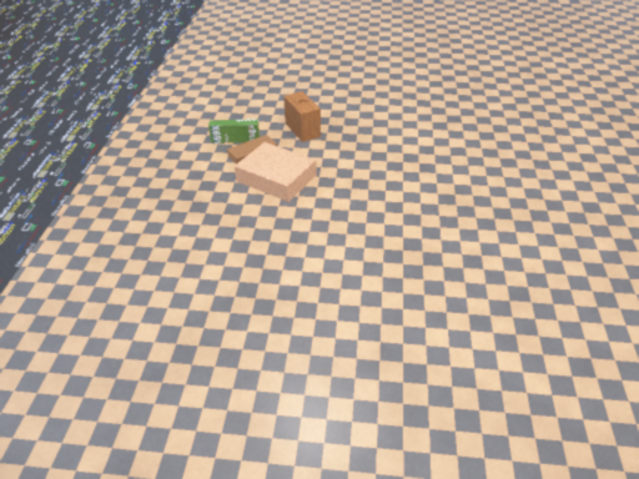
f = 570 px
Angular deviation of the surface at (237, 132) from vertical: 0 degrees
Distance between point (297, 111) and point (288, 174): 0.130 m
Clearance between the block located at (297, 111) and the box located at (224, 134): 0.050 m
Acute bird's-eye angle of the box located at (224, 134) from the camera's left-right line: 2 degrees
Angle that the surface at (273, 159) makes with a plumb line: 90 degrees
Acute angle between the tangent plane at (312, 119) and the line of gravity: 0 degrees
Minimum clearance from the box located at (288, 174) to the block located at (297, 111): 0.061 m
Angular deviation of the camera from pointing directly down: 48 degrees
